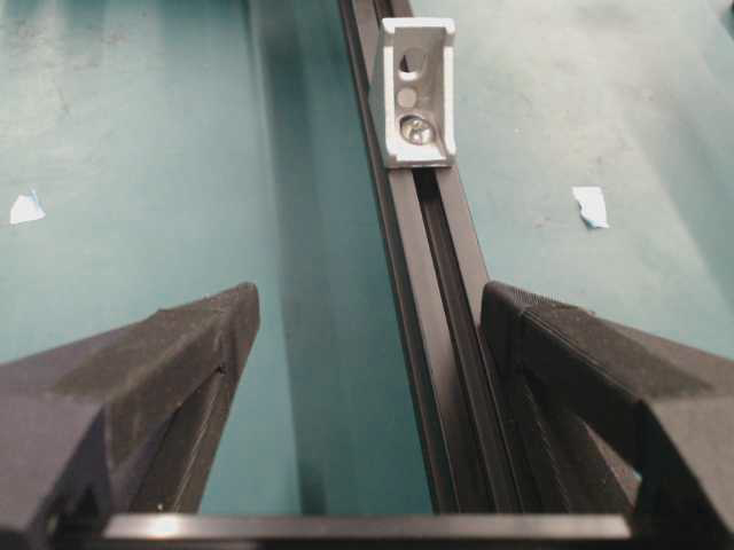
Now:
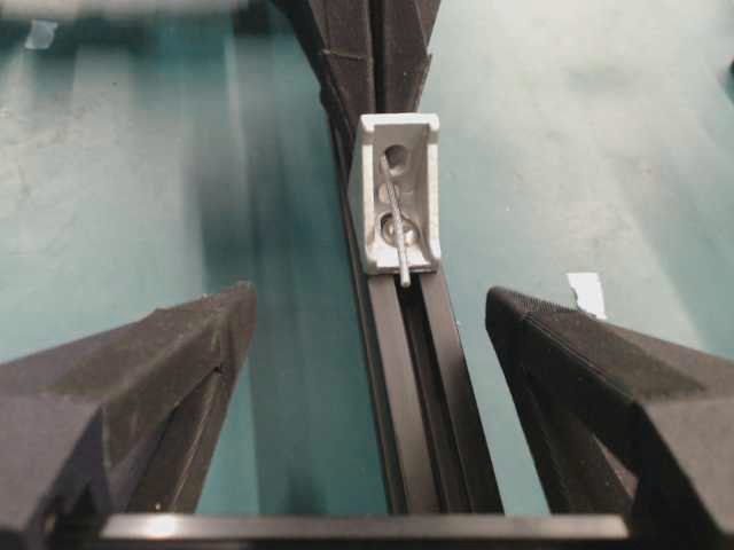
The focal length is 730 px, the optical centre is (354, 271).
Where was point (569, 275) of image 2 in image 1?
[574, 189]
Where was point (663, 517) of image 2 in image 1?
on the gripper
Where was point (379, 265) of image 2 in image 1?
[398, 159]
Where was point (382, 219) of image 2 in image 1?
[401, 120]
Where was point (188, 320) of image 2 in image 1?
on the gripper
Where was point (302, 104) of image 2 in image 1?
[321, 35]
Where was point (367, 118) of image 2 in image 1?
[388, 21]
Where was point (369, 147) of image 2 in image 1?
[390, 48]
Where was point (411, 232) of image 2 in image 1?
[427, 131]
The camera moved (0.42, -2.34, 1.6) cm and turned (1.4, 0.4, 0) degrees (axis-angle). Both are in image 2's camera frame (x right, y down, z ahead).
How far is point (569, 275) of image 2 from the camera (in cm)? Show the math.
In image 1: (574, 189)
Lens distortion: small
Without the rotation = (574, 189) rotated by (-1.4, -0.4, 0) degrees = (568, 207)
Shift in y = 207 - 275 = -68 px
Pixels from centre = 207 - 271 = -64 px
Depth = (focal length · move down - pixels from centre · move ahead) / shift = (730 · (-2.34) - (-64) · 1.6) / (-68) = (-1708.2 - (-102.4)) / (-68) = -1605.8 / (-68) = 23.6 cm
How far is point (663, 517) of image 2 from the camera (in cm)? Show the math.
In image 1: it moves with the camera, so can't triangulate
Depth ≈ 8.5 cm
